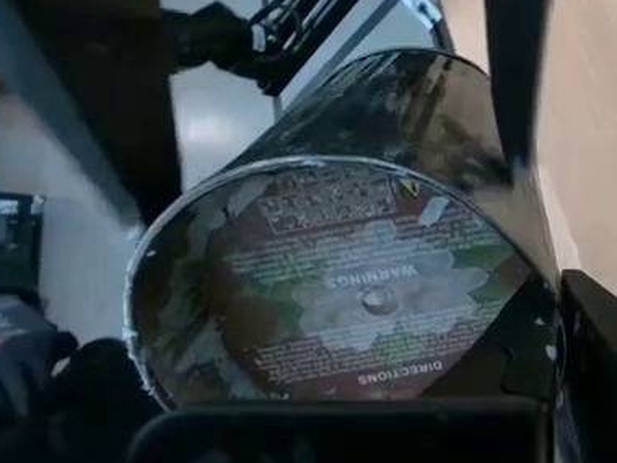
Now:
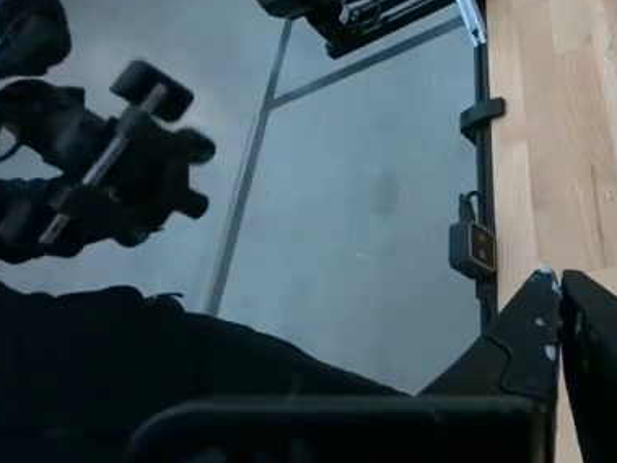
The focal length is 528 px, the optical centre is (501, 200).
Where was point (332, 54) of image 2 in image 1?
[270, 92]
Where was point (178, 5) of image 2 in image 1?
hidden
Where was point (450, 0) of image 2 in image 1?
out of view
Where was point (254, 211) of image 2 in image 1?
hidden
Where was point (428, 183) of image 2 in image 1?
hidden
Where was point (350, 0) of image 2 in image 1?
[261, 16]
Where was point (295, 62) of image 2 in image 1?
hidden
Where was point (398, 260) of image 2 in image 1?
hidden
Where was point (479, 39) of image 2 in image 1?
[431, 17]
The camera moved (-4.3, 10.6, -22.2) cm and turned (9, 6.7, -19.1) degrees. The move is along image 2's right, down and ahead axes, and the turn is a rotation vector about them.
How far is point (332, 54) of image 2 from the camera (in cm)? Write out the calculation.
In image 1: (270, 92)
Lens distortion: small
Corrected for the turn = (270, 92) rotated by (-9, -6.7, 19.1) degrees = (239, 90)
Disparity in x = 239 - 332 = -93 px
Pixels from centre = 239 - 501 = -262 px
Depth = (focal length * move right - pixels from centre * move ahead) / disparity = (528 * (-4.3) - (-262) * (-22.2)) / (-93) = (-2270.4 - 5816.4) / (-93) = -8086.8 / (-93) = 87.0 cm
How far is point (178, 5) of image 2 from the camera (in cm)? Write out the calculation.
In image 1: hidden, so can't triangulate
Depth by eye ~ 391.5 cm
